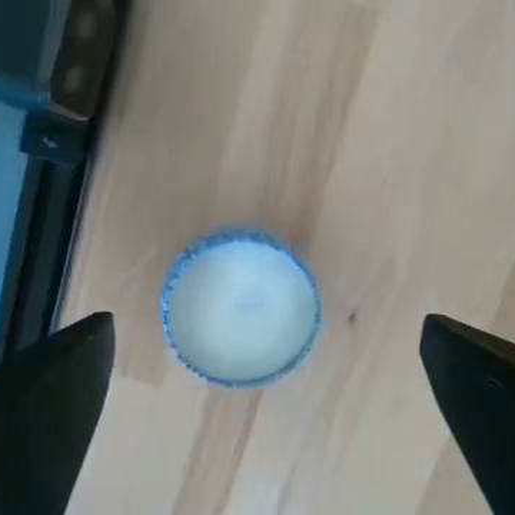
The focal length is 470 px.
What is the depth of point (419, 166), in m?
0.199
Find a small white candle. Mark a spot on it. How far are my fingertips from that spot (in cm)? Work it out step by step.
Where the fingertips would meet: pixel (275, 335), depth ≈ 10.9 cm
Small white candle: pixel (241, 309), depth ≈ 17.6 cm
Forward = object depth − fingertip depth = 17.6 − 10.9 = 6.7 cm
Right of the fingertips ≈ -0.6 cm
Down from the fingertips ≈ 0.2 cm
Straight-line distance = √(forward² + right² + down²) = √(6.7² + (-0.6)² + 0.2²) = 6.7 cm
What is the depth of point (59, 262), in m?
0.201
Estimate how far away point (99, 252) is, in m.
0.202
